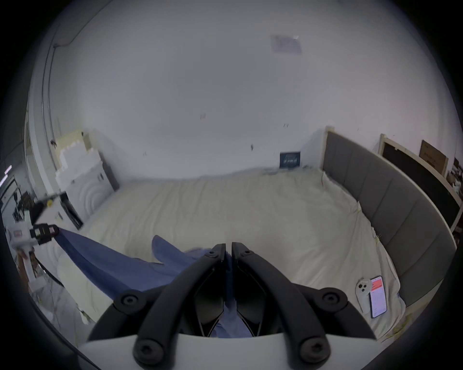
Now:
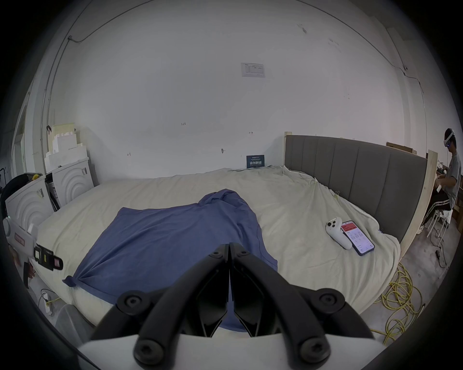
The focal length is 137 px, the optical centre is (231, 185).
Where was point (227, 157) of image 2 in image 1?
[257, 155]
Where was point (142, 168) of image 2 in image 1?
[162, 169]
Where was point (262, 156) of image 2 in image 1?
[298, 153]
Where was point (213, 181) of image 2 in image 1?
[243, 194]
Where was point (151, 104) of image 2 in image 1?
[160, 97]
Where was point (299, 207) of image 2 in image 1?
[338, 254]
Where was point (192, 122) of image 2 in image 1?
[213, 115]
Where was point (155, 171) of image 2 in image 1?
[176, 172]
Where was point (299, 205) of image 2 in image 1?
[339, 252]
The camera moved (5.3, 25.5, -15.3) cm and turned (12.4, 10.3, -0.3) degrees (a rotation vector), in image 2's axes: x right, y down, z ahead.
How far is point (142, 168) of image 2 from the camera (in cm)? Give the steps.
Same point in image 1: (162, 169)
Lens distortion: too large to triangulate
Depth by eye ≈ 118.8 cm
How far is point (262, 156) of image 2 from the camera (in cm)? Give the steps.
Same point in image 1: (298, 153)
Lens distortion: too large to triangulate
Depth by eye ≈ 127.2 cm
